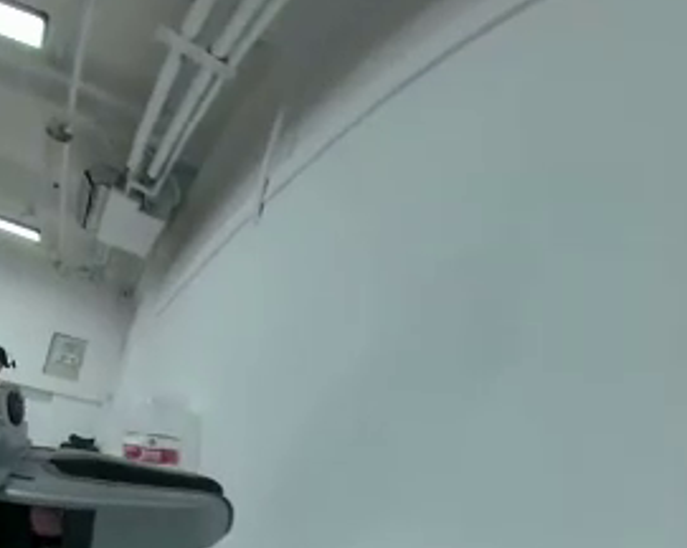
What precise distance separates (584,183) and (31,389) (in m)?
6.09

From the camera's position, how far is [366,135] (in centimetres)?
120.6

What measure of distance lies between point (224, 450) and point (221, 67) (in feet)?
6.04

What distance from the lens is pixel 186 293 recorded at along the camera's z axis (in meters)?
2.41

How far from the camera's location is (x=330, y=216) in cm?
114.1

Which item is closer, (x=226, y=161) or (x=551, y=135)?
(x=551, y=135)

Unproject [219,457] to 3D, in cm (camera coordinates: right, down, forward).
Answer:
(-42.1, 58.3, 113.3)

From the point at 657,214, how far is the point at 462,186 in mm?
372

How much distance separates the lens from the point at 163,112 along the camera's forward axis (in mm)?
2421

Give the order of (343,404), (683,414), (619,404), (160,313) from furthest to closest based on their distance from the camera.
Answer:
(160,313) → (343,404) → (619,404) → (683,414)

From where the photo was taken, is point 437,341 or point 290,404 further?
point 290,404

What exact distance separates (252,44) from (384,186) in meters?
1.37

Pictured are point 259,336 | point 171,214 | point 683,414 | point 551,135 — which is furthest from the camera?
point 171,214

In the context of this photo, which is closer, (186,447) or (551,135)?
(551,135)

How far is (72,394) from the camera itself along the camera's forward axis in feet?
14.92

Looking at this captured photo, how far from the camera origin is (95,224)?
12.336 feet

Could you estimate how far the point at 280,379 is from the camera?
38.87 inches

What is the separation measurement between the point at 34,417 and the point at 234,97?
15.212ft

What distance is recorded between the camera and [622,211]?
44.3 cm

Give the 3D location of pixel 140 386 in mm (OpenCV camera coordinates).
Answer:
(-1603, 813, 2749)

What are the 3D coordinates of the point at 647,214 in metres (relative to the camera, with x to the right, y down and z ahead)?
(0.378, -0.095, 0.412)

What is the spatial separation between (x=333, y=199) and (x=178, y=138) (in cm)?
182.8

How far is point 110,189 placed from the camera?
3.32 m
